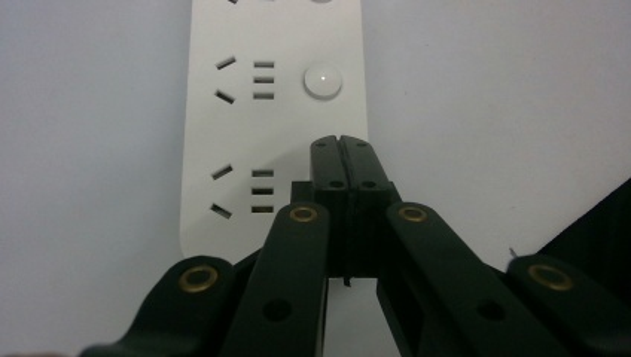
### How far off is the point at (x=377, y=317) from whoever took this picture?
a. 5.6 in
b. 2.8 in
a. 5.6 in

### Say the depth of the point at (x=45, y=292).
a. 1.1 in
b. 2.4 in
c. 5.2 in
c. 5.2 in

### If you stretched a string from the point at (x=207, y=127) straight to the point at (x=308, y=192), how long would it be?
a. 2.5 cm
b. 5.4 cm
b. 5.4 cm

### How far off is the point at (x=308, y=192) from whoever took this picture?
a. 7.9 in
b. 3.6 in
b. 3.6 in

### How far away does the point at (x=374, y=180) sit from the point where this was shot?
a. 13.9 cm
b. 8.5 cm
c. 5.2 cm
b. 8.5 cm

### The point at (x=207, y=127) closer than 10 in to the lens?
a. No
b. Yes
b. Yes

